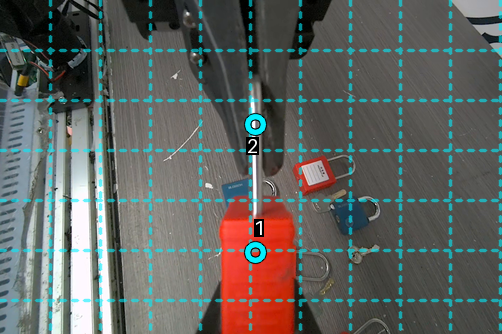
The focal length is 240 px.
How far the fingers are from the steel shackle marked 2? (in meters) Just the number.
0.062
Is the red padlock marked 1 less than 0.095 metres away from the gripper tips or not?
yes
